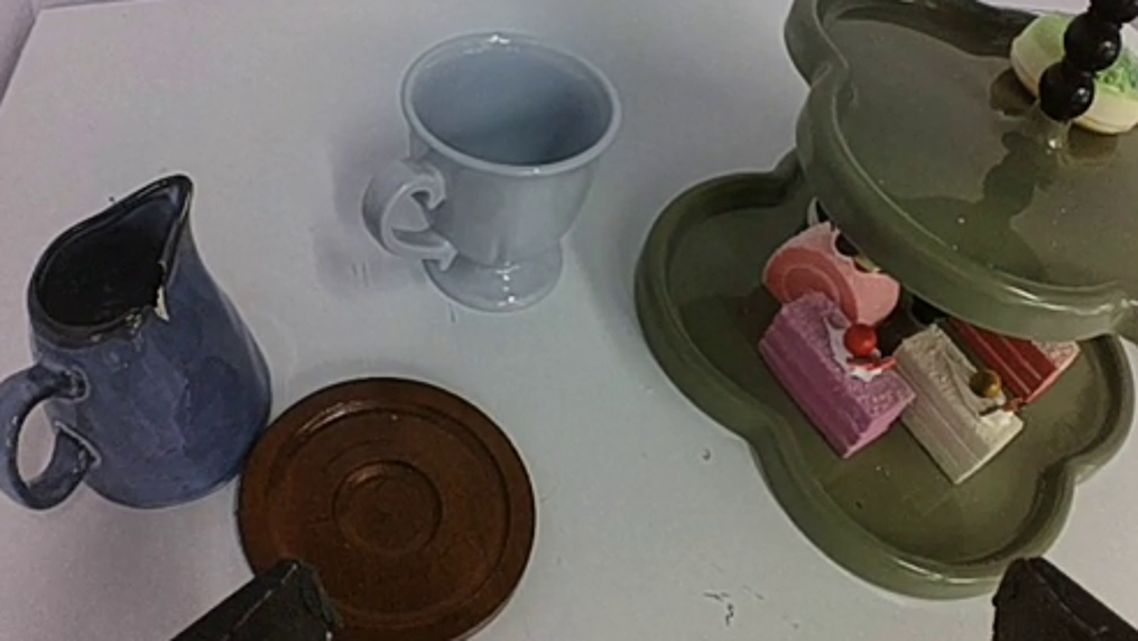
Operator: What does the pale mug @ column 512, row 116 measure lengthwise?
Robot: Around 0.115 meters.
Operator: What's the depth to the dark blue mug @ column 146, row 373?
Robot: Around 0.210 meters.
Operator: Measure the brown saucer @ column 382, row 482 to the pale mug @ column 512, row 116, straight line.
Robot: Around 0.163 meters.
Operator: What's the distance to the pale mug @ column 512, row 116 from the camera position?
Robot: Around 0.338 meters.
